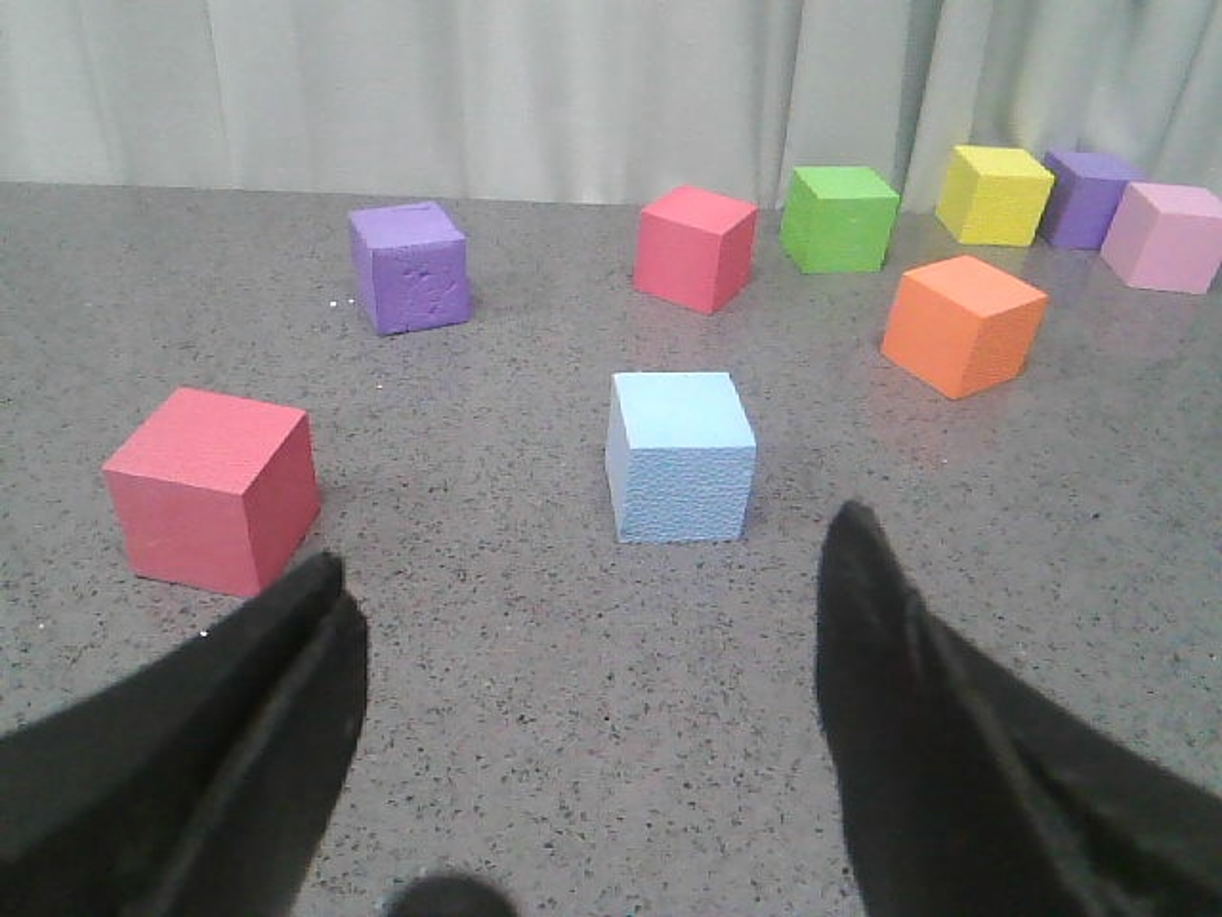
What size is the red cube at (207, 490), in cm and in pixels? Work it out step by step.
True span: about 9.1 cm
Opposite edges: (103, 469), (315, 512)
Span in the image = sqrt((315 - 103)^2 + (512 - 469)^2) = 216 px
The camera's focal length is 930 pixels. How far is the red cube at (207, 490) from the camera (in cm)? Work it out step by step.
Depth = focal length * true span / span in the image = 930 * 9.1 / 216 = 39.2 cm
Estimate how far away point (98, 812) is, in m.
0.064
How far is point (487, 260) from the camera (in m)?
0.671
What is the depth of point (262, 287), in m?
0.617
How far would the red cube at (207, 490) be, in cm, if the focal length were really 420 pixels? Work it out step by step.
Depth = focal length * true span / span in the image = 420 * 9.1 / 216 = 17.7 cm
